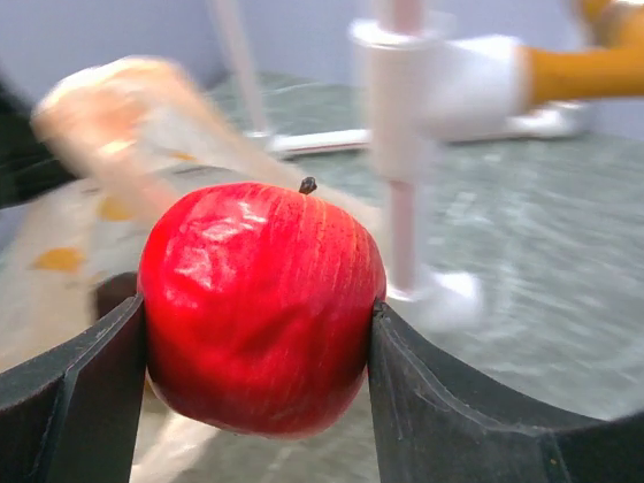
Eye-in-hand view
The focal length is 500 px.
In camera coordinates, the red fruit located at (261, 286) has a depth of 11.9 centimeters.
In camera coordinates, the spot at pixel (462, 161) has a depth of 63.5 centimeters.
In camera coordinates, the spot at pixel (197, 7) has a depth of 83.9 centimeters.
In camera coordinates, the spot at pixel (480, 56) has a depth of 19.2 centimeters.
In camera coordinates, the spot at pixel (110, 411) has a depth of 10.2 centimeters.
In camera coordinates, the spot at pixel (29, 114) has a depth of 29.7 centimeters.
